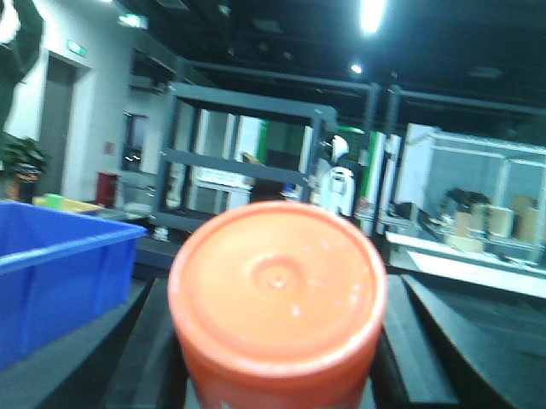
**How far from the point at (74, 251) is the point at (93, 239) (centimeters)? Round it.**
Estimated: 5 cm.

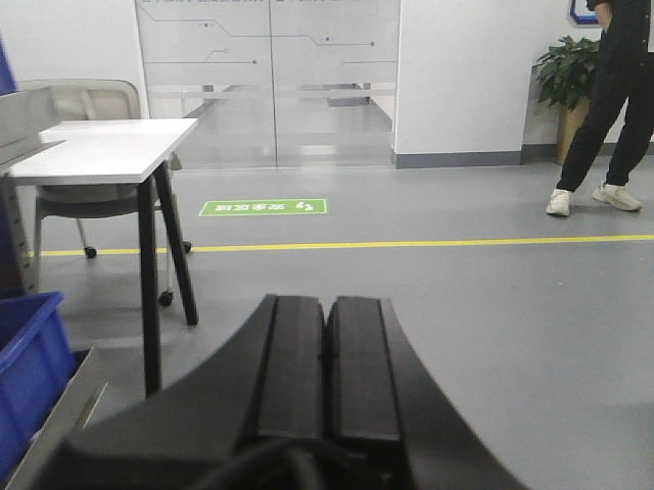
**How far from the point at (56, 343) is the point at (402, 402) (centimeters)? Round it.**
Estimated: 140 cm.

